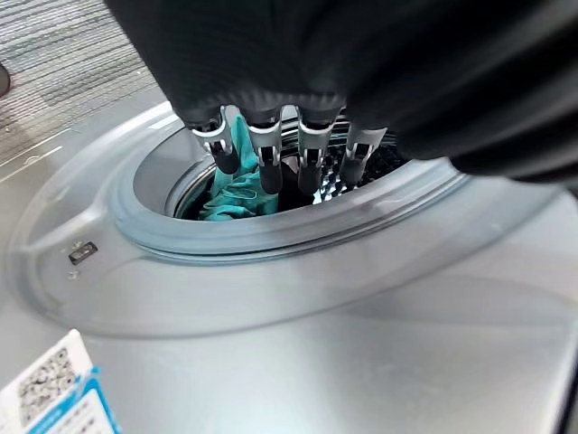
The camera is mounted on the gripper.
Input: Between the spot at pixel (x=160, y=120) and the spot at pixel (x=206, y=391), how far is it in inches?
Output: They're about 13.2 inches apart.
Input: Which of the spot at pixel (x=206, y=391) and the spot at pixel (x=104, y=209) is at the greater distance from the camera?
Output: The farther one is the spot at pixel (x=104, y=209).
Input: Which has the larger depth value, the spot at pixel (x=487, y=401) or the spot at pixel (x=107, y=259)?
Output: The spot at pixel (x=107, y=259), I'd say.
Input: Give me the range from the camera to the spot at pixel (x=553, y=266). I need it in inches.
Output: About 4.6 inches.
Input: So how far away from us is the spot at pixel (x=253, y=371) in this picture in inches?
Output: Looks like 4.8 inches.
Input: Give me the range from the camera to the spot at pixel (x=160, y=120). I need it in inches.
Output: It's roughly 13.8 inches from the lens.
